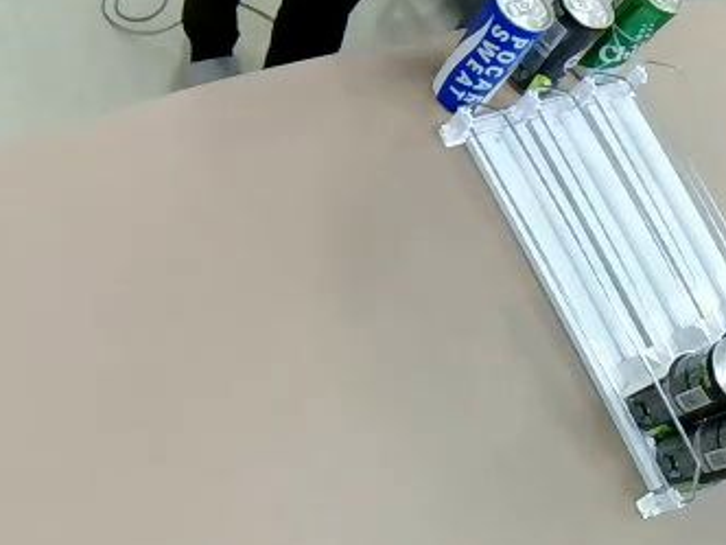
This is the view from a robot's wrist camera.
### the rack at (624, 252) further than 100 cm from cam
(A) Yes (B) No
B

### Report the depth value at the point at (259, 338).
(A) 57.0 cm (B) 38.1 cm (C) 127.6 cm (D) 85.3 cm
A

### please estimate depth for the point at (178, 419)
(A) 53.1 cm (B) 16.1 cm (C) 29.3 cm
A

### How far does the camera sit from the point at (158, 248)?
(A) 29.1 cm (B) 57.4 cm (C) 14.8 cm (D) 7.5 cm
B

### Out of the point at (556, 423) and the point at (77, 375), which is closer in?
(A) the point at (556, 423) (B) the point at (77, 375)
B

